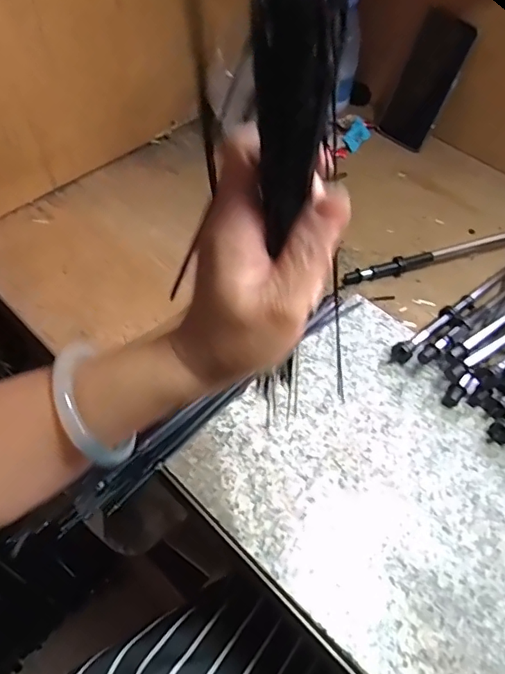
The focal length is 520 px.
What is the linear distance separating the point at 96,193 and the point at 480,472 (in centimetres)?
52.0

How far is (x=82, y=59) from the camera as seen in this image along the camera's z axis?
53.7 cm

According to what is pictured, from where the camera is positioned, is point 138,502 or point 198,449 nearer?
point 198,449

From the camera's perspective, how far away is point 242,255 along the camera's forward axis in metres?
0.22

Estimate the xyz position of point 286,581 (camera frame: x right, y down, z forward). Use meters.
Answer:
(0.024, 0.170, 0.364)

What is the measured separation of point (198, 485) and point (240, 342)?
0.20 meters

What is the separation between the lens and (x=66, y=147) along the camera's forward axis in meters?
0.60

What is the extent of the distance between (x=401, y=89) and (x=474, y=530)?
0.56 meters

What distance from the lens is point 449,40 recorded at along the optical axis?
2.070ft

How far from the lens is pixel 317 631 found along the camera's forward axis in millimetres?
350

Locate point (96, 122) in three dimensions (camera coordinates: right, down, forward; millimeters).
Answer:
(-184, -252, 598)

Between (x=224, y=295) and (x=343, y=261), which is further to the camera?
(x=343, y=261)

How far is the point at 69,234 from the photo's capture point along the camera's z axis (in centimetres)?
58.9

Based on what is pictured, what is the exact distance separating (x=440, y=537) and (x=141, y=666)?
275 mm

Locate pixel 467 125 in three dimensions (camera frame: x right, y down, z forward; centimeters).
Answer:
(28.4, -27.8, 67.6)

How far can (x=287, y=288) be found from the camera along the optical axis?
0.22 m

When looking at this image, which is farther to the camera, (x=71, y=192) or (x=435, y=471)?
(x=71, y=192)

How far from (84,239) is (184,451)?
30.0 centimetres

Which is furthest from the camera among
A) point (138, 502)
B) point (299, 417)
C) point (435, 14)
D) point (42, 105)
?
point (138, 502)

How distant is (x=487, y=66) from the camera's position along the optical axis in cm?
62.8

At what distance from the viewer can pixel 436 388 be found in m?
0.46

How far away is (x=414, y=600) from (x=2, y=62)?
1.900 ft

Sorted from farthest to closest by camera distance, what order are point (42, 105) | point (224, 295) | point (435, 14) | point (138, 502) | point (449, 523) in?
1. point (138, 502)
2. point (435, 14)
3. point (42, 105)
4. point (449, 523)
5. point (224, 295)
